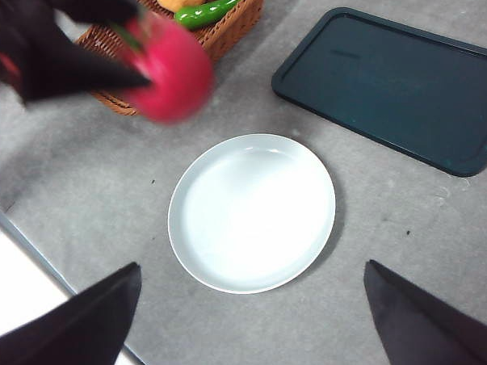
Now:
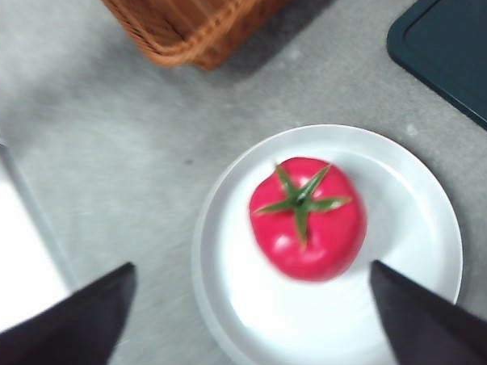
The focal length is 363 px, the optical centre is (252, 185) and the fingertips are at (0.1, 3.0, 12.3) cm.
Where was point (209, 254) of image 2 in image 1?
[180, 234]
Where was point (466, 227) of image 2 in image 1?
[336, 178]
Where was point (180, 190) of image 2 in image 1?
[148, 201]
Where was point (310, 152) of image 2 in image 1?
[236, 155]
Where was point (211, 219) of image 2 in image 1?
[176, 210]
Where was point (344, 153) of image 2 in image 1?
[257, 151]
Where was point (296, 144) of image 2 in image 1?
[226, 151]
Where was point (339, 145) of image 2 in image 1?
[254, 147]
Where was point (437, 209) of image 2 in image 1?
[316, 170]
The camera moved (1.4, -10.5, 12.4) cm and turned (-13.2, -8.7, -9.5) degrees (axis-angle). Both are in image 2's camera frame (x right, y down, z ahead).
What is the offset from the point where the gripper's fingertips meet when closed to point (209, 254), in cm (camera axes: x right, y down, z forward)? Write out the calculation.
Match in image 1: (180, 234)
Lens distortion: small
Corrected for the turn = (180, 234) rotated by (13.2, 8.7, 9.5) degrees = (236, 142)
Parallax in y = 142 - 254 = -112 px
Pixels from centre = 142 - 185 = -43 px
Depth = (focal length * move down - pixels from centre * move ahead) / parallax = (363 * (-10.5) - (-43) * 12.4) / (-112) = (-3811.5 - (-533.2)) / (-112) = -3278.3 / (-112) = 29.3 cm
Right of the camera = (x - centre x) * depth / focal length = (209 - 252) * 29.3 / 363 = -3.5 cm
Down from the camera = (y - centre y) * depth / focal length = (254 - 185) * 29.3 / 363 = 5.6 cm
From the fingertips = (right, down, depth) - fingertips = (-3.5, 5.6, 29.3) - (0.1, 3.0, 12.3) = (-3.6, 2.6, 17.0) cm
Is that point where the fingertips would close? no
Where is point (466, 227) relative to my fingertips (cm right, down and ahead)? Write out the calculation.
Match in image 1: (336, 178)
Lens distortion: small
Corrected for the turn = (336, 178) rotated by (13.2, 8.7, 9.5) degrees = (407, 110)
Parallax in y = 110 - 227 = -117 px
Pixels from centre = 110 - 185 = -75 px
Depth = (focal length * move down - pixels from centre * move ahead) / parallax = (363 * (-10.5) - (-75) * 12.4) / (-117) = (-3811.5 - (-930)) / (-117) = -2881.5 / (-117) = 24.6 cm
Right of the camera = (x - centre x) * depth / focal length = (466 - 252) * 24.6 / 363 = 14.5 cm
Down from the camera = (y - centre y) * depth / focal length = (227 - 185) * 24.6 / 363 = 2.8 cm
From the fingertips = (right, down, depth) - fingertips = (14.5, 2.8, 24.6) - (0.1, 3.0, 12.3) = (14.4, -0.2, 12.3) cm
Is that point where the fingertips would close? no
